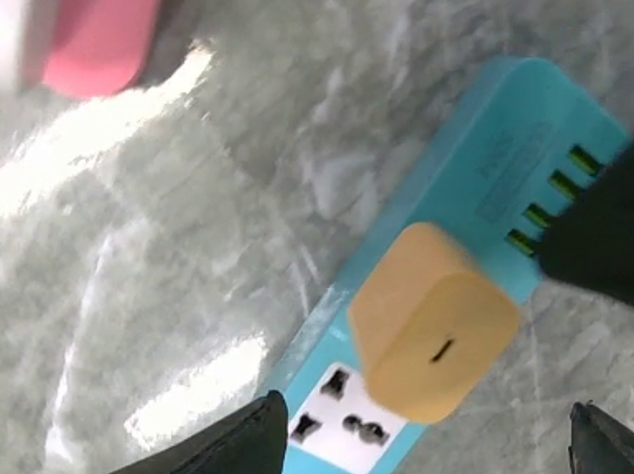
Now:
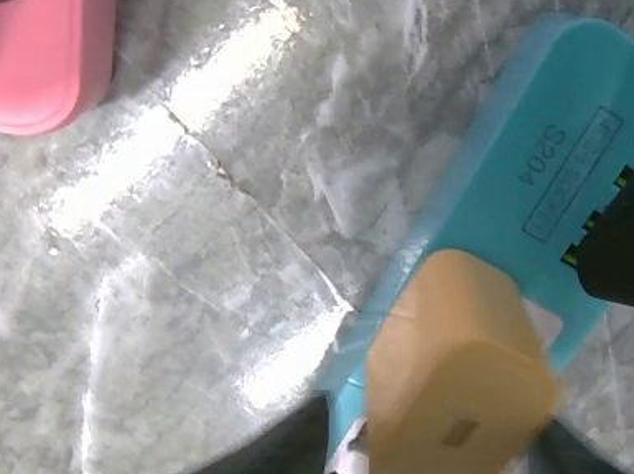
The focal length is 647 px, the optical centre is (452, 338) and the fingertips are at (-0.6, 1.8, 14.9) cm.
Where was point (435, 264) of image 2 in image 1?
[413, 231]
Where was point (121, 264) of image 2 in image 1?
[124, 225]
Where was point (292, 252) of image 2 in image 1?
[278, 227]
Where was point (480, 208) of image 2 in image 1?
[447, 192]
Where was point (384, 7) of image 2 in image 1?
[375, 36]
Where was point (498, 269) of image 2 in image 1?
[459, 240]
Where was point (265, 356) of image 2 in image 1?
[244, 318]
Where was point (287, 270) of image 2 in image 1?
[272, 242]
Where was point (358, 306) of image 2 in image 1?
[330, 278]
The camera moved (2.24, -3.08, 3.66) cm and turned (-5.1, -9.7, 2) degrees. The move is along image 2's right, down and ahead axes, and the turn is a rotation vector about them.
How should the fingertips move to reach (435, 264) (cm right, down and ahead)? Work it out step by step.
Match in image 1: (413, 231)
Lens distortion: small
With the camera's turn undone = (413, 231) rotated by (5.1, 9.7, -2) degrees = (518, 170)
Parallax in y = 170 − 264 = -94 px
Pixels from centre = 170 − 338 = -168 px
Depth = (focal length × move down − pixels from centre × move ahead) ÷ parallax = (647 × (-3.08) − (-168) × 3.66) ÷ (-94) = (-1992.76 − (-614.88)) ÷ (-94) = -1377.88 ÷ (-94) = 14.7 cm
Right of the camera = (x − centre x) × depth ÷ focal length = (435 − 452) × 14.7 ÷ 647 = -0.4 cm
Down from the camera = (y − centre y) × depth ÷ focal length = (264 − 338) × 14.7 ÷ 647 = -1.7 cm
Offset = (right, down, depth) − fingertips = (-0.4, -1.7, 14.7) − (-0.6, 1.8, 14.9) = (0.2, -3.5, -0.2) cm
Between the fingers? no
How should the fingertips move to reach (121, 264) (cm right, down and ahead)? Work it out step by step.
Match in image 1: (124, 225)
Lens distortion: small
With the camera's turn undone = (124, 225) rotated by (5.1, 9.7, -2) degrees = (243, 183)
Parallax in x = 243 − 121 = 122 px
Pixels from centre = 243 − 452 = -209 px
Depth = (focal length × move right − pixels from centre × move ahead) ÷ parallax = (647 × 2.24 − (-209) × 3.66) ÷ 122 = (1449.28 − (-764.94)) ÷ 122 = 2214.22 ÷ 122 = 18.1 cm
Right of the camera = (x − centre x) × depth ÷ focal length = (121 − 452) × 18.1 ÷ 647 = -9.3 cm
Down from the camera = (y − centre y) × depth ÷ focal length = (264 − 338) × 18.1 ÷ 647 = -2.1 cm
Offset = (right, down, depth) − fingertips = (-9.3, -2.1, 18.1) − (-0.6, 1.8, 14.9) = (-8.7, -3.9, 3.2) cm
Between the fingers? no
